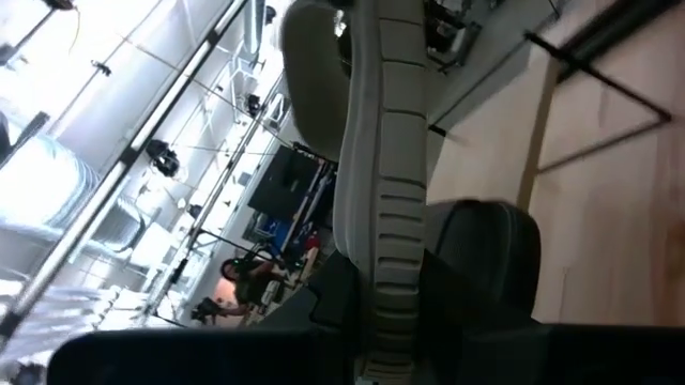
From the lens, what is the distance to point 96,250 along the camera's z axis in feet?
11.32

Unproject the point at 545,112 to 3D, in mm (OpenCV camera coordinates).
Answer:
(181, -76, 313)

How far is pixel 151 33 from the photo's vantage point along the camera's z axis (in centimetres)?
328.0

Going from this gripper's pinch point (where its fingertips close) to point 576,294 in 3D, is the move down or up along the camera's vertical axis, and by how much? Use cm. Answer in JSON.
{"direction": "down", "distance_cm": 8.6}

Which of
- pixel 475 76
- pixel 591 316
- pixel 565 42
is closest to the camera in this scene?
pixel 591 316

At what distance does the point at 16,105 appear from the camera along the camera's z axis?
2.05 meters

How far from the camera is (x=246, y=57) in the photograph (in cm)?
467.4

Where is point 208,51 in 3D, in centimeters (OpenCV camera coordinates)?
(-117.7, -123.5, 295.2)

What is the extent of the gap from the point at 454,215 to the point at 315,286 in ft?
0.69

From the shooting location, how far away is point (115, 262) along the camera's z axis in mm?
3975

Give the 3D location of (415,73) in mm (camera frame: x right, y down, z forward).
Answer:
(18, -32, 90)

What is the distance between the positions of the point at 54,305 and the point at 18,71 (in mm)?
2132

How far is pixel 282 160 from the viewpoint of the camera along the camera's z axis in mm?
3233

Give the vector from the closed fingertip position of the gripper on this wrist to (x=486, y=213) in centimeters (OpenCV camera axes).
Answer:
(9.3, -0.6, 14.4)

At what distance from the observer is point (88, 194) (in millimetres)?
2736

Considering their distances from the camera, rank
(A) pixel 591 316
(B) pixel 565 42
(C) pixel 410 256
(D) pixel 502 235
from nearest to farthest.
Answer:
1. (C) pixel 410 256
2. (D) pixel 502 235
3. (A) pixel 591 316
4. (B) pixel 565 42

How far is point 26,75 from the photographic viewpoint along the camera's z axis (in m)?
2.35

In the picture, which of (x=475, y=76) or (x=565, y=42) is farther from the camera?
(x=475, y=76)

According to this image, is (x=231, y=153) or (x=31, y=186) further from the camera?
(x=231, y=153)

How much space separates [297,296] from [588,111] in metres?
0.54

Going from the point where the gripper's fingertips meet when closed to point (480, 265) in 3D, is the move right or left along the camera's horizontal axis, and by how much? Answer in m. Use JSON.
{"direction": "right", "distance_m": 0.080}

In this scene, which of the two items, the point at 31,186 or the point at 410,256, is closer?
the point at 410,256

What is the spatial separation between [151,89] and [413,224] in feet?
13.63

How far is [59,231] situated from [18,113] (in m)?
1.09

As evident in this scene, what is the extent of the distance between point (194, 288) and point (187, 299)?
0.502 ft

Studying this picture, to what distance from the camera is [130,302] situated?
13.956 ft

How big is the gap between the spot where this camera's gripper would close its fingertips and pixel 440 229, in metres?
0.17
